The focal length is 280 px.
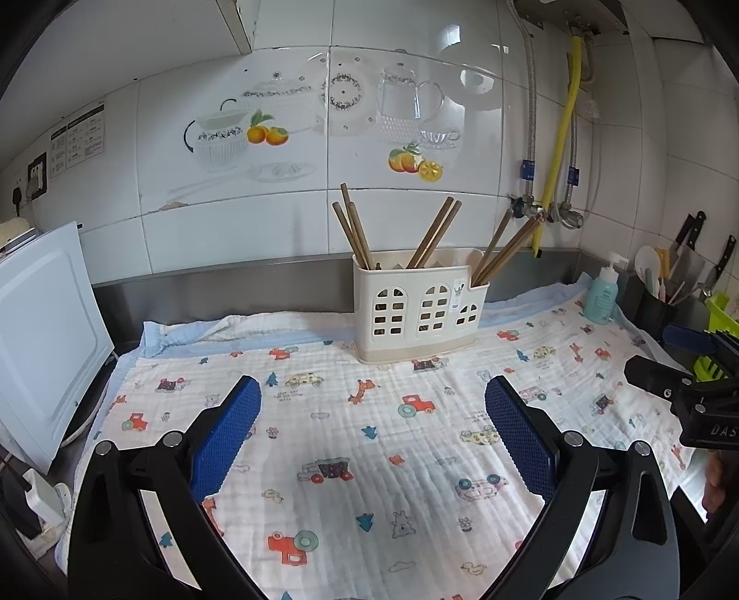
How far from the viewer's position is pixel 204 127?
1.049 feet

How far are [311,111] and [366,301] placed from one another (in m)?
0.300

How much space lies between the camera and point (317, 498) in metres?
0.210

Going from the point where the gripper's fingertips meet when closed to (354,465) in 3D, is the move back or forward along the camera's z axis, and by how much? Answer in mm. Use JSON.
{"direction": "forward", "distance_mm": 117}

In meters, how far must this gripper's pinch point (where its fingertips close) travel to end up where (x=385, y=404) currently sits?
0.215

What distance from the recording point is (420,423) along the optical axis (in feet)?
0.974

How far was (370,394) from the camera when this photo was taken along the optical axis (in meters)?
0.338

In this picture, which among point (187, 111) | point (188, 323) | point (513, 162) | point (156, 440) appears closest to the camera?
point (156, 440)

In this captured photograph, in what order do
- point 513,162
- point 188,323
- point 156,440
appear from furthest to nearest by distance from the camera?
point 513,162, point 188,323, point 156,440

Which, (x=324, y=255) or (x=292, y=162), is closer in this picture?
(x=292, y=162)

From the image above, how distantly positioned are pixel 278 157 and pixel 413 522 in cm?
48.5

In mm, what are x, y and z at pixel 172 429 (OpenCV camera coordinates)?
(-240, 157, 251)

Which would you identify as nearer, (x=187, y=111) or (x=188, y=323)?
(x=187, y=111)

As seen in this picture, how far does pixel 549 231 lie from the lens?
0.567 m

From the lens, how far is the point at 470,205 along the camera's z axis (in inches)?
19.41

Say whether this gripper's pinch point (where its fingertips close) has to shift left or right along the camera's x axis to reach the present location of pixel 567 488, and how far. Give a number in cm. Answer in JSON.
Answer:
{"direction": "right", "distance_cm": 4.8}

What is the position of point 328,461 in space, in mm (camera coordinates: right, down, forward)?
(-45, 163, 250)

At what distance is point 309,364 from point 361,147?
339mm

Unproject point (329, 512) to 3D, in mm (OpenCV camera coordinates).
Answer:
(-39, 190, 199)

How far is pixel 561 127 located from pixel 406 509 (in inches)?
25.87

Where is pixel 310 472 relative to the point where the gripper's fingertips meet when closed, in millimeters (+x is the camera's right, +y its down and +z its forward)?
(-60, 135, 105)

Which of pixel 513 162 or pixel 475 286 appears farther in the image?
pixel 513 162

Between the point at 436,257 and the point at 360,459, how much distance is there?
0.952 feet

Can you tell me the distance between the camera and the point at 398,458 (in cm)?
25.7

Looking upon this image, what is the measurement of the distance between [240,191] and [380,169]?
22.5 centimetres

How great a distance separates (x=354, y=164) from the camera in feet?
1.354

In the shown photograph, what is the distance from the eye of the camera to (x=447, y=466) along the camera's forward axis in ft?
0.800
